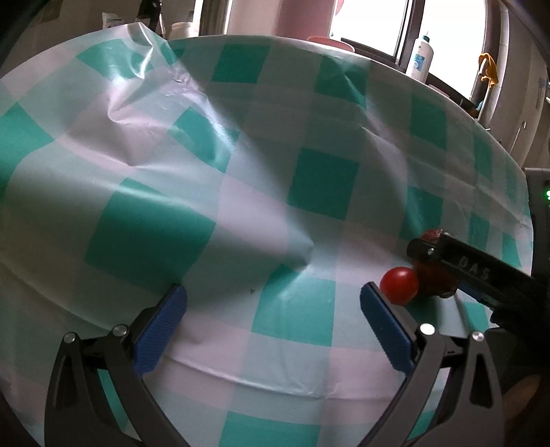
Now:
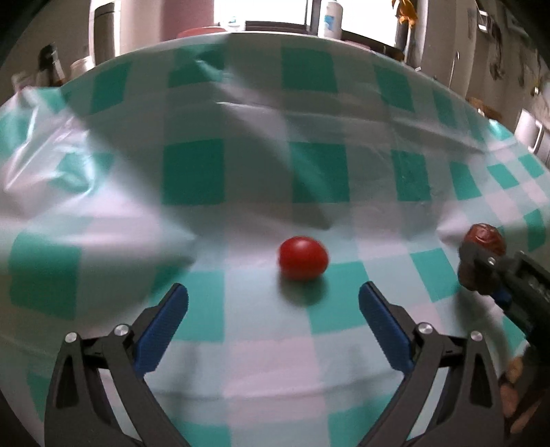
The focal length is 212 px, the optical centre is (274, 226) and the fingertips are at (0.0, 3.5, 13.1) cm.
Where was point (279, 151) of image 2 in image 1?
[399, 190]
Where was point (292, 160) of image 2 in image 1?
[407, 201]
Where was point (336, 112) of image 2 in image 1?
[442, 168]
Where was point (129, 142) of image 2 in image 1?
[260, 129]
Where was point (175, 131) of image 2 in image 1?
[314, 137]
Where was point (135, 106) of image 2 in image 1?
[274, 94]
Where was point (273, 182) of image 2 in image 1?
[388, 215]
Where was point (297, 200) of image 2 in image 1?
[402, 236]
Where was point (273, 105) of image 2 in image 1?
[399, 146]
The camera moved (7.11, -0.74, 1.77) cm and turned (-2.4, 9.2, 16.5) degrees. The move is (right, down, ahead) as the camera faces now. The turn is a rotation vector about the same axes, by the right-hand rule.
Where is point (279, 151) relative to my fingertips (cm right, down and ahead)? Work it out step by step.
Same point in image 1: (399, 190)
Lens distortion: too large to triangulate
Depth by eye ≈ 17.6 cm
Right of the camera ≈ 0.4 cm
Down from the camera ≈ -6.5 cm
From the fingertips = (right, down, depth) − fingertips = (0.4, -6.5, 17.6) − (0.0, 3.5, 13.1) = (0.4, -10.0, 4.5) cm
Would the fingertips close on that exact spot? no
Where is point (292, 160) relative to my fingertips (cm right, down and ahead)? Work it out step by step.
Same point in image 1: (407, 201)
Lens distortion: too large to triangulate
Depth by eye ≈ 17.8 cm
Right of the camera ≈ 1.6 cm
Down from the camera ≈ -5.7 cm
From the fingertips = (right, down, depth) − fingertips = (1.6, -5.7, 17.8) − (0.0, 3.5, 13.1) = (1.6, -9.2, 4.7) cm
Would the fingertips close on that exact spot? no
